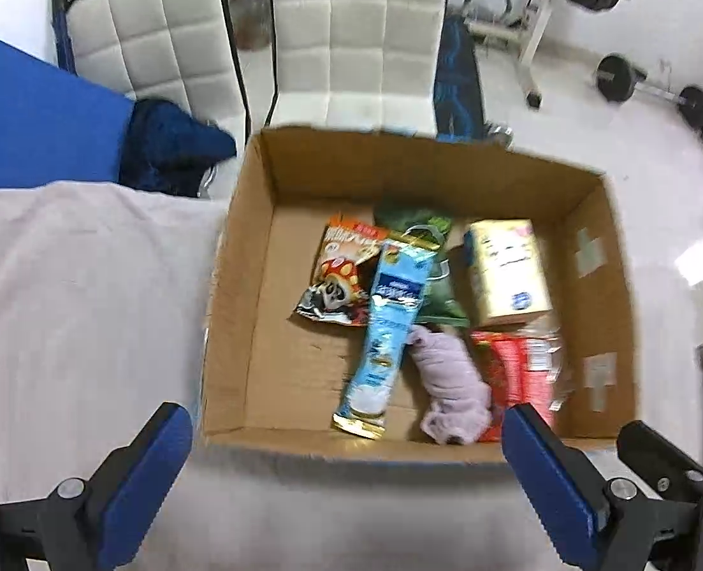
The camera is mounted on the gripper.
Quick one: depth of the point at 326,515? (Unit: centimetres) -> ~30.2 cm
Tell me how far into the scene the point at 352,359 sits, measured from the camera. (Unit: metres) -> ~0.355 m
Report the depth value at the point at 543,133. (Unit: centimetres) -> ~154.7 cm
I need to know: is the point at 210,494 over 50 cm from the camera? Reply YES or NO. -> NO
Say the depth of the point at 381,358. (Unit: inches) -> ~12.7 in
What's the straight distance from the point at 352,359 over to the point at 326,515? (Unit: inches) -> ~5.8 in
